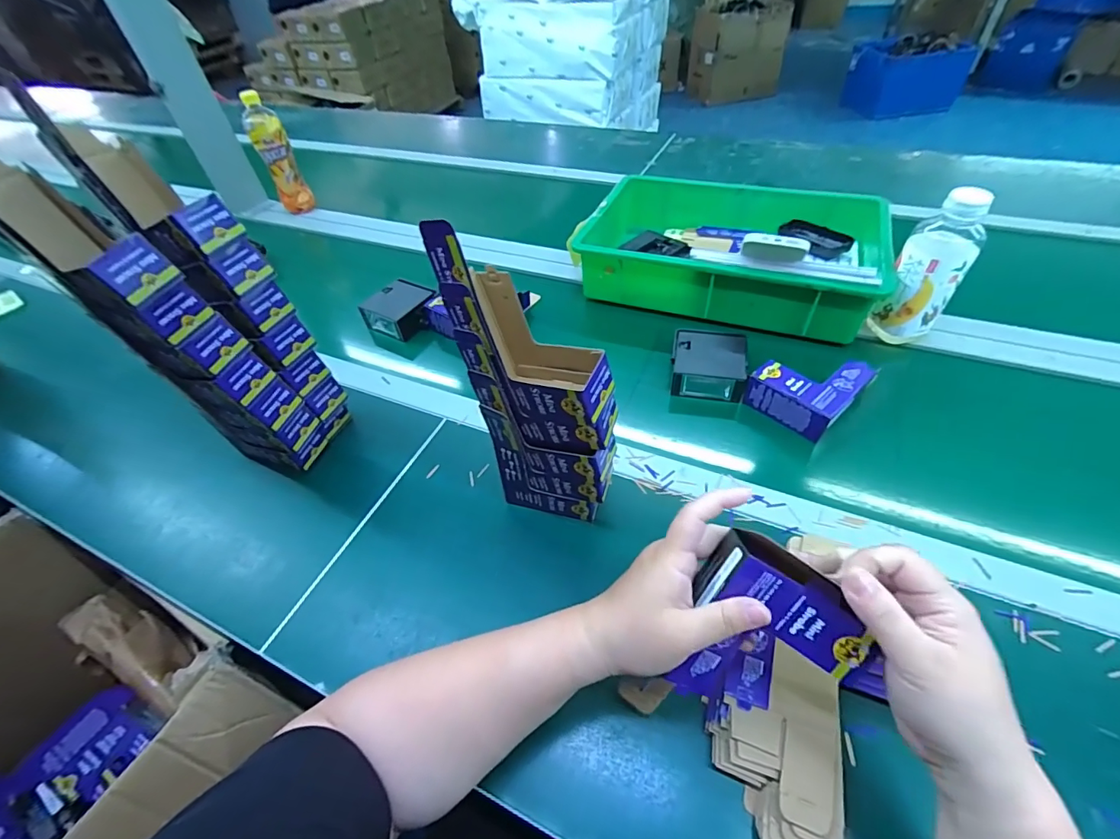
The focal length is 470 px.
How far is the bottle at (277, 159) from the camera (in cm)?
98.1
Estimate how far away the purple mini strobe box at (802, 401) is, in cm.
55.9
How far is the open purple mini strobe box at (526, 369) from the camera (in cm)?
35.5
